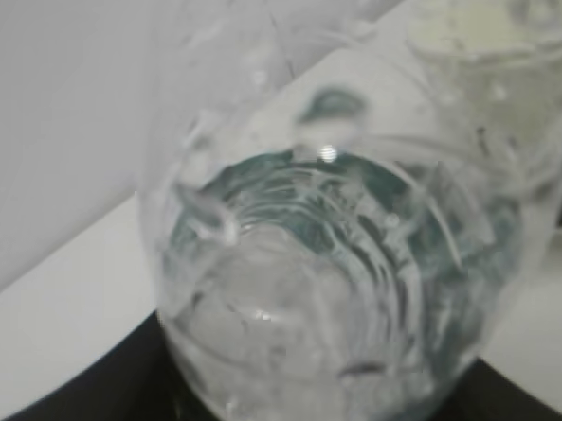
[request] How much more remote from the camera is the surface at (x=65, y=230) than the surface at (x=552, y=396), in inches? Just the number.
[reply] 9.1
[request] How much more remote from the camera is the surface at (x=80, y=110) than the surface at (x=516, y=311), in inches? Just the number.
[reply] 7.1
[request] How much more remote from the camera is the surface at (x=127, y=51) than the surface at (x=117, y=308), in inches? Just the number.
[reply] 3.7
